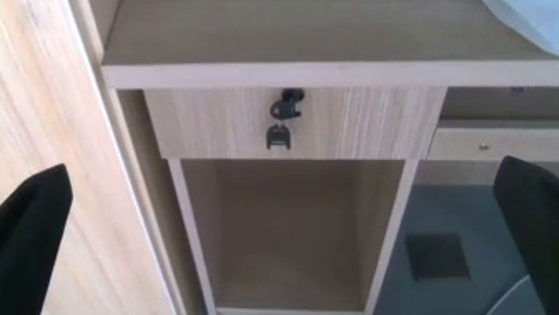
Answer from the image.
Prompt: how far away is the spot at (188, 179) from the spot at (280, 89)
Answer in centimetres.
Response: 19.5 centimetres.

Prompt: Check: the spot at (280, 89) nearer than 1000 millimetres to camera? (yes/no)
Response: Yes.

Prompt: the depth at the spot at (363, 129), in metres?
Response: 0.593 metres.

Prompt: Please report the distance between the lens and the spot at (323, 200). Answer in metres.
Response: 1.124 metres.

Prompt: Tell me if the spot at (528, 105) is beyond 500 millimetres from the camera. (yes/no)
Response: Yes.

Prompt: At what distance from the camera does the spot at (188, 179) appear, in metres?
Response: 0.669 metres.

